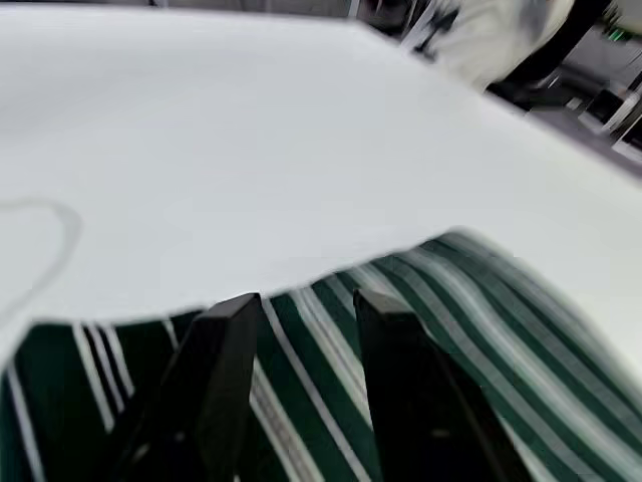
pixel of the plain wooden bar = Not visible.
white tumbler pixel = Not in the image.
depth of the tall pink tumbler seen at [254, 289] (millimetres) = Not visible.
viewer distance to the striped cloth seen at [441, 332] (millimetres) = 184
